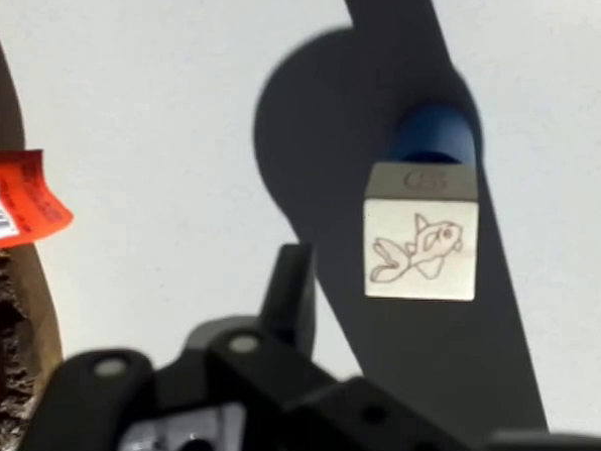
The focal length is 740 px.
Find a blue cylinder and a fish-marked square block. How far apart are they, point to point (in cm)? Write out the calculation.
Blue cylinder: pixel (434, 134), depth ≈ 24.6 cm
Fish-marked square block: pixel (421, 248), depth ≈ 19.9 cm
Gap in the image plane ≈ 3.6 cm
Depth gap = 24.6 − 19.9 = 4.7 cm
Straight-line distance = √(gap in the image plane² + depth gap²) = √(3.6² + 4.7²) = 5.9 cm
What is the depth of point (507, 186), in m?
0.285
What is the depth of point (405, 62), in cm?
27.1
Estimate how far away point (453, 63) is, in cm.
26.9
